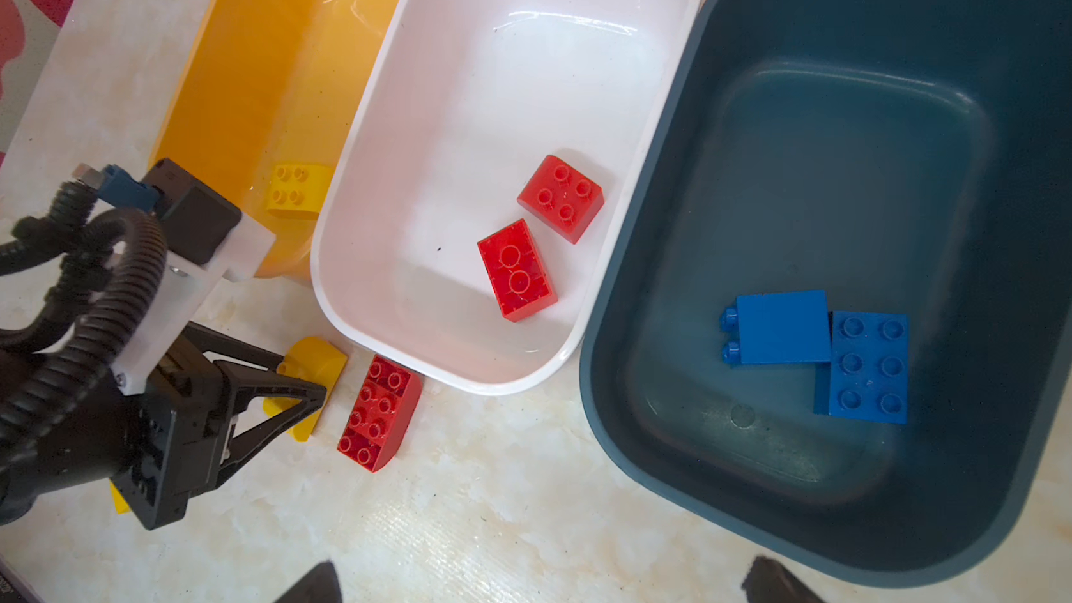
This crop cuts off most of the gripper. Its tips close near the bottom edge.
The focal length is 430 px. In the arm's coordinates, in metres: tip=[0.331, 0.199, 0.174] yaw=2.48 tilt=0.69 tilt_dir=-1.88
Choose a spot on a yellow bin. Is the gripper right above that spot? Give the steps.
Yellow bin: pixel (242, 75)
Where the gripper would land: (615, 483)
Offset right in the picture ~ -0.263 m
Offset up in the picture ~ 0.272 m
Picture right, in the arm's axes = (cos(yaw), sin(yaw)) = (cos(2.48), sin(2.48)) = (-0.789, 0.614)
Picture up, in the arm's axes = (-sin(yaw), cos(yaw)) = (-0.614, -0.789)
Move = offset right * picture right + offset up * picture up = -0.263 * (-0.789, 0.614) + 0.272 * (-0.614, -0.789) = (0.040, -0.376) m
Goal = tip + move = (0.331, 0.199) + (0.040, -0.376) = (0.371, -0.177) m
Length of the move = sqrt(0.040**2 + (-0.376)**2) = 0.378 m
Lined up (within 0.02 m)? 0.378 >= 0.02, so no
